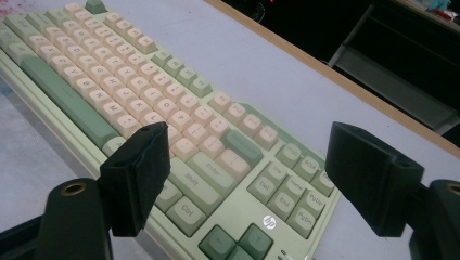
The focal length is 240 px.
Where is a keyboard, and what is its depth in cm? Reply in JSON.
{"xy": [247, 198], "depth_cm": 18.3}
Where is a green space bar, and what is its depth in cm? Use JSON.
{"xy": [80, 112], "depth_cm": 18.7}
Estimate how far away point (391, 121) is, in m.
0.378
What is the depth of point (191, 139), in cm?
20.2
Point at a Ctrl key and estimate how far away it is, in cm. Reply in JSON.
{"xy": [184, 213], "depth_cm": 15.7}
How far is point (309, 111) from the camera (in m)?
0.335
